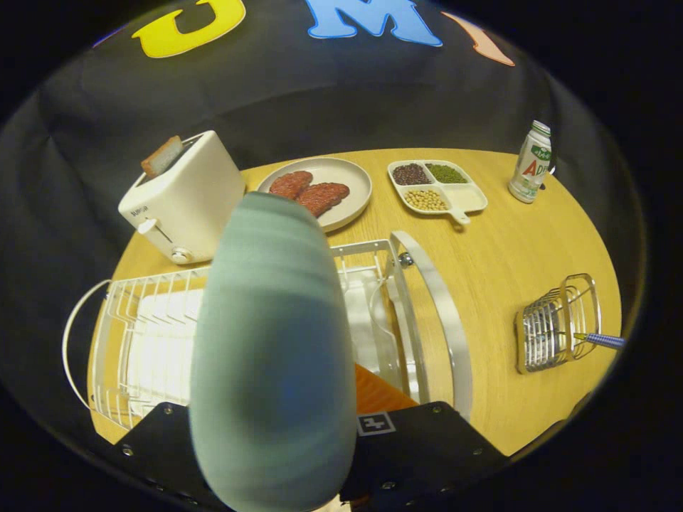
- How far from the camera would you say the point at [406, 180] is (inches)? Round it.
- 14 inches
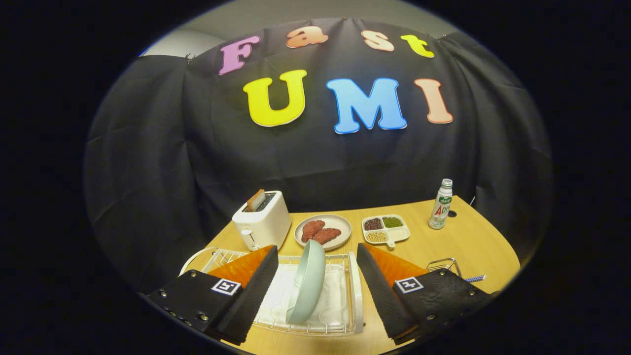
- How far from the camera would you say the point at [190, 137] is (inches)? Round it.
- 27 inches
